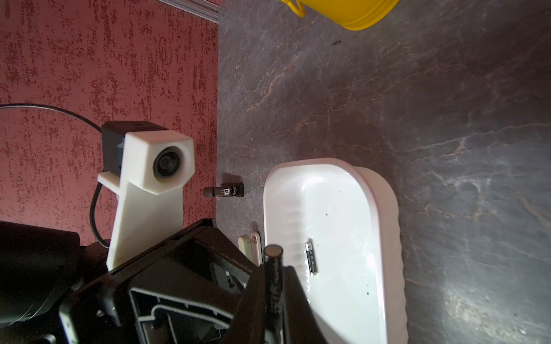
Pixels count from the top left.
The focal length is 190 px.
Of pixel (x=197, y=187) and pixel (x=363, y=54), the lower depth value goes to pixel (x=363, y=54).
In this photo, of pixel (x=425, y=41) and pixel (x=488, y=14), the one closer to the camera is pixel (x=488, y=14).
Pixel (x=478, y=51) is at a depth of 14.4 cm.
Pixel (x=438, y=108) and pixel (x=491, y=169) differ in depth, and the closer of them is pixel (x=491, y=169).
As the crow flies, pixel (x=363, y=54) to pixel (x=197, y=187) is 60.8 cm.
